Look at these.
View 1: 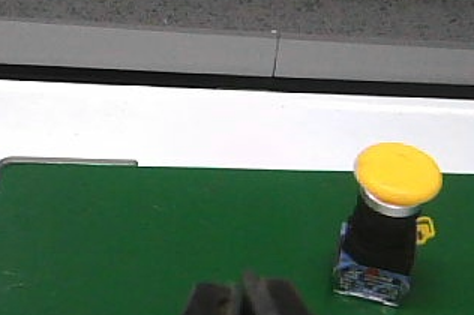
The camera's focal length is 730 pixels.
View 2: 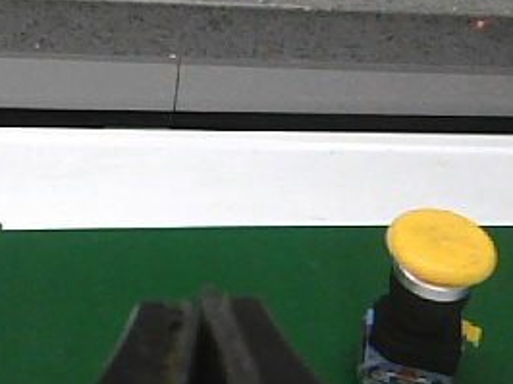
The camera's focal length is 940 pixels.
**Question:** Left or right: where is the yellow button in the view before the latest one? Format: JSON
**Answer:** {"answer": "right"}

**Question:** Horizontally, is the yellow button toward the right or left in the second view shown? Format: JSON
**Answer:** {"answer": "right"}

